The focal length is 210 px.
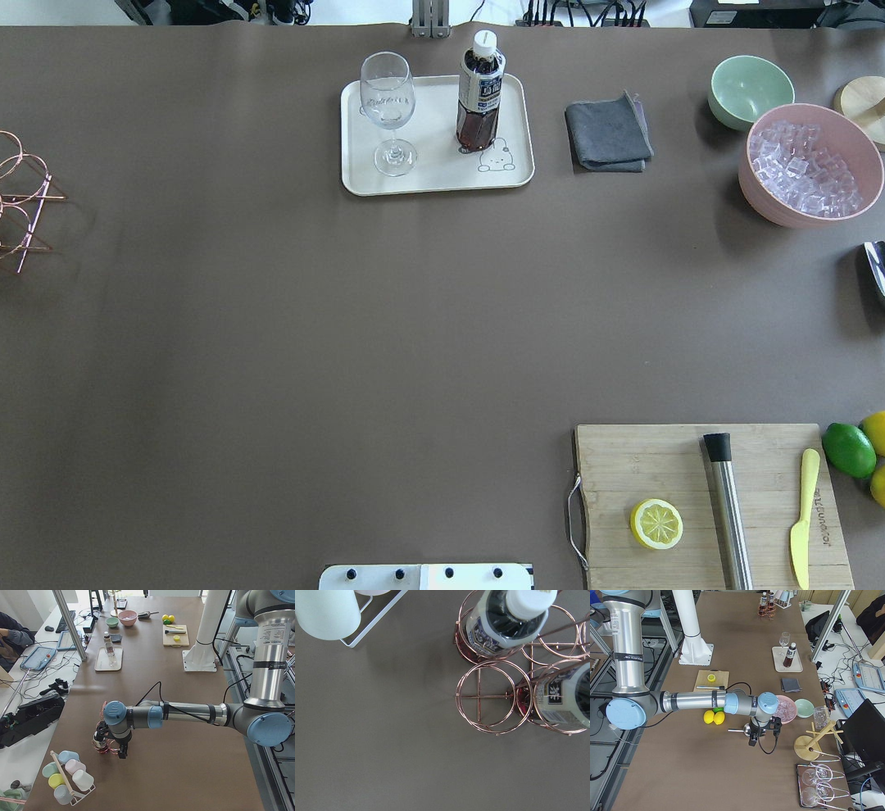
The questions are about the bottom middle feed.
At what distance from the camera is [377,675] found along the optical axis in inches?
14.22

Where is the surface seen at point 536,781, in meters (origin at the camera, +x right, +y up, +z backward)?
(0.160, -0.136, -0.365)

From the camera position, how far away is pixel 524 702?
31.9 centimetres

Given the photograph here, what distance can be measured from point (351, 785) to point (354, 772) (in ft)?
0.075

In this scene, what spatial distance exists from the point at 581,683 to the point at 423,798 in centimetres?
29.6

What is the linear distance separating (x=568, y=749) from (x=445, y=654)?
26.4 centimetres

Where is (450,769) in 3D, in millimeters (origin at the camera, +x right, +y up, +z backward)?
(13, -115, -365)

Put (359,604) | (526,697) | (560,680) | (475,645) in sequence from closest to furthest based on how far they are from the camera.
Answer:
(560,680)
(475,645)
(526,697)
(359,604)

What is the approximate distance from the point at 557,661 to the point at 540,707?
0.457 feet

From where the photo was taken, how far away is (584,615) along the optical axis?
358 mm

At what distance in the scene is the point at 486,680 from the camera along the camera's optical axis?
361mm

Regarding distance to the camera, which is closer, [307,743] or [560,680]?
[560,680]

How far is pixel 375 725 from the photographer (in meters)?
0.363

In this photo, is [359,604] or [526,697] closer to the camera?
[526,697]

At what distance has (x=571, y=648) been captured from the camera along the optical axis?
360mm

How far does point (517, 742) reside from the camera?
0.364 metres

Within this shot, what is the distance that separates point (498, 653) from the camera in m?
0.265

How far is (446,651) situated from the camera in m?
0.360

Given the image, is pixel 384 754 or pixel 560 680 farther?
pixel 384 754

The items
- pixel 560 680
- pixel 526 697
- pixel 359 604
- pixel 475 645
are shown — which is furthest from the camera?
pixel 359 604

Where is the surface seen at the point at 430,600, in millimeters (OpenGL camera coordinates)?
(-19, 169, -358)

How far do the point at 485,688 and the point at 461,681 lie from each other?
1.67 inches

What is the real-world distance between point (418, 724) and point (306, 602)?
0.738ft
